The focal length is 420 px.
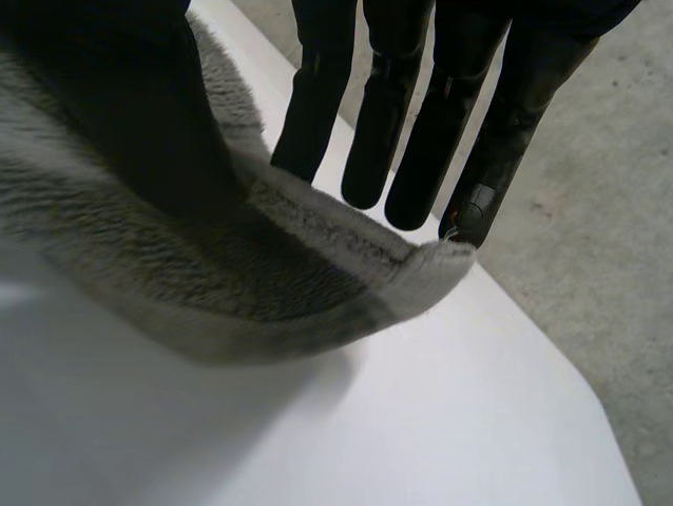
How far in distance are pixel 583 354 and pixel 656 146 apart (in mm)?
277

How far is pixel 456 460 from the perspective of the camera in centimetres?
20.2

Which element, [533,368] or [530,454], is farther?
[533,368]

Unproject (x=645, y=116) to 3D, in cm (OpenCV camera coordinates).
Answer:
(36.0, -15.9, 48.3)

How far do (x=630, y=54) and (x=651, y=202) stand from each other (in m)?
0.174

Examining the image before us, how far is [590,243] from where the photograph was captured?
531 mm

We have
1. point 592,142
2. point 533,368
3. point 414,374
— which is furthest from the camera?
point 592,142

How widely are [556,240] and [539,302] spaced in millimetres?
88

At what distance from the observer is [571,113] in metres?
0.508

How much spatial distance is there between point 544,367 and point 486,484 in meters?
0.284

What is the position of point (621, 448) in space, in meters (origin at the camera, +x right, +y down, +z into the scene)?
(0.391, 0.268, 0.571)

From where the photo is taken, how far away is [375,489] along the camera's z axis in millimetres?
152

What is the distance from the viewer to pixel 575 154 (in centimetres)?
51.6

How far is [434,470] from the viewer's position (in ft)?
0.600

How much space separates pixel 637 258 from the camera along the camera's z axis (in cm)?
51.6

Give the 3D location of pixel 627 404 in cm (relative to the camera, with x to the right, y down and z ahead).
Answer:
(38.9, 20.2, 55.7)

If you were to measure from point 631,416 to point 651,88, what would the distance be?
16.48 inches

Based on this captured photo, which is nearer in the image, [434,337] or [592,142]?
[434,337]

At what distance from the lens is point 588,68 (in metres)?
0.492

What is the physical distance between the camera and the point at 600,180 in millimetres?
513

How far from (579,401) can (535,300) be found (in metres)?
0.151

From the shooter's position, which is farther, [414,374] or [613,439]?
[613,439]

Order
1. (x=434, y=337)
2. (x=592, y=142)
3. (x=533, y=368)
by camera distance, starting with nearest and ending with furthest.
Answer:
(x=434, y=337) < (x=533, y=368) < (x=592, y=142)
